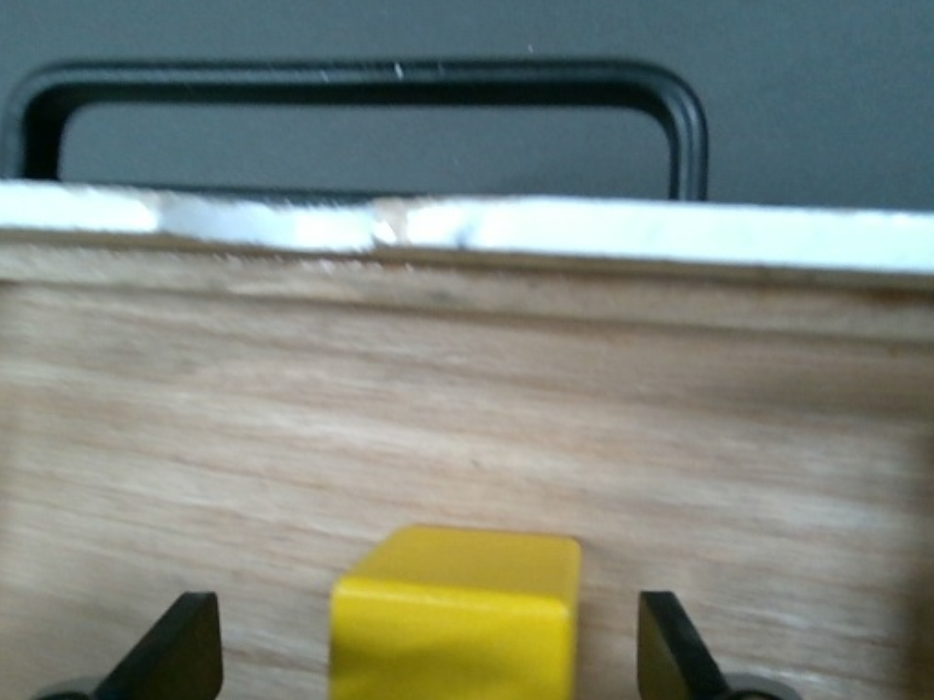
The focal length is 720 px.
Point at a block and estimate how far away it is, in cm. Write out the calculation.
Position in the image: (454, 669)
Endpoints: (330, 663), (575, 669)
Apparent size = sqrt((575 - 330)^2 + (669 - 663)^2) = 245 px
Real size: about 4.8 cm
Depth = focal length * real size / apparent size = 720 * 4.8 / 245 = 14.1 cm
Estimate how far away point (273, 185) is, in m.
0.312
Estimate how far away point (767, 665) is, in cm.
17.7
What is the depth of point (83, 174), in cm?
32.8
